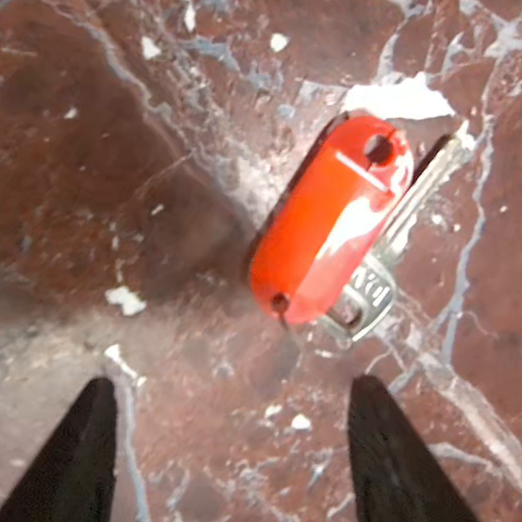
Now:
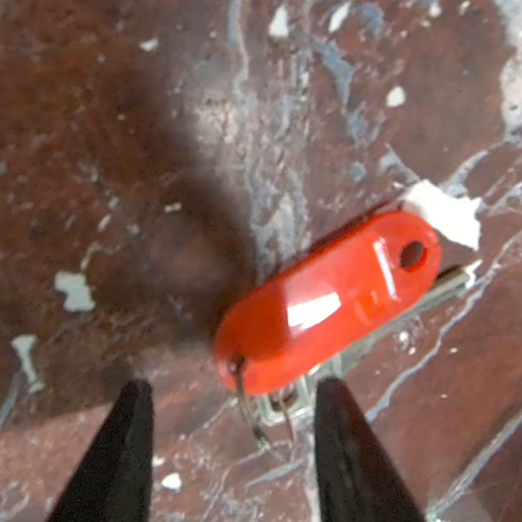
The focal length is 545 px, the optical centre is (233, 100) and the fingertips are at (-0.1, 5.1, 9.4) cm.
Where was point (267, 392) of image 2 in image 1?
[324, 319]
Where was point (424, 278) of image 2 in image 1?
[406, 163]
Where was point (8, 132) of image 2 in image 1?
[18, 215]
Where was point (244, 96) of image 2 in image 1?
[157, 108]
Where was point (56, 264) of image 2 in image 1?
[101, 286]
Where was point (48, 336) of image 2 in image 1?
[127, 340]
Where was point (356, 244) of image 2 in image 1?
[322, 166]
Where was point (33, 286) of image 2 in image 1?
[95, 308]
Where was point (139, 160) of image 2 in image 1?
[112, 190]
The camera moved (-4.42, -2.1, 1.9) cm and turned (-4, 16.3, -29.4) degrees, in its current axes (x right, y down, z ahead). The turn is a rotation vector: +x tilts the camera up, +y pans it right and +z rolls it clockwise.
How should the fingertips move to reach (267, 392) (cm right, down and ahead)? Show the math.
Same point in image 1: (324, 319)
Lens distortion: small
With the camera's turn undone = (324, 319) rotated by (4, -16.3, 29.4) degrees = (65, 258)
Disparity in x = 65 - 267 = -202 px
Pixels from centre = 65 - 233 = -168 px
Depth = (focal length · move right - pixels from centre · move ahead) / disparity = (545 · (-4.42) - (-168) · 1.9) / (-202) = (-2408.9 - (-319.2)) / (-202) = -2089.7 / (-202) = 10.3 cm
Right of the camera ≈ 0.6 cm
Down from the camera ≈ 5.2 cm
From the fingertips = (right, down, depth) - fingertips = (0.6, 5.2, 10.3) - (-0.1, 5.1, 9.4) = (0.7, 0.1, 0.9) cm
Is that point where the fingertips would close? maybe
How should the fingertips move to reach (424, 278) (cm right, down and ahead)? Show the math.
Same point in image 1: (406, 163)
Lens distortion: small
With the camera's turn undone = (406, 163) rotated by (4, -16.3, 29.4) degrees = (210, 159)
Disparity in x = 210 - 424 = -214 px
Pixels from centre = 210 - 233 = -23 px
Depth = (focal length · move right - pixels from centre · move ahead) / disparity = (545 · (-4.42) - (-23) · 1.9) / (-214) = (-2408.9 - (-43.7)) / (-214) = -2365.2 / (-214) = 11.1 cm
Right of the camera ≈ 3.9 cm
Down from the camera ≈ 3.4 cm
From the fingertips = (right, down, depth) - fingertips = (3.9, 3.4, 11.1) - (-0.1, 5.1, 9.4) = (4.0, -1.7, 1.7) cm
Is that point where the fingertips would close? no
